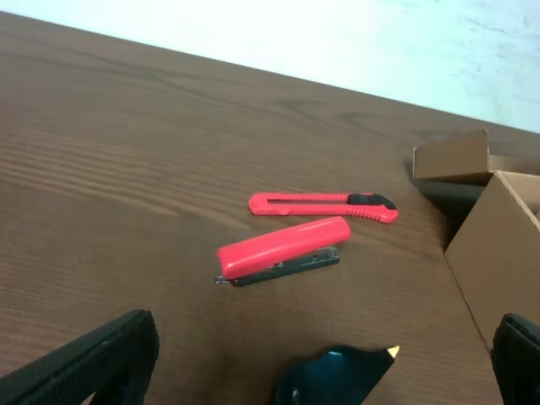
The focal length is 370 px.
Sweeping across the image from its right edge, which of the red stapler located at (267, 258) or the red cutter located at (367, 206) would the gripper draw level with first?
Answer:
The red cutter
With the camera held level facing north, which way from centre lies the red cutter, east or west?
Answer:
East
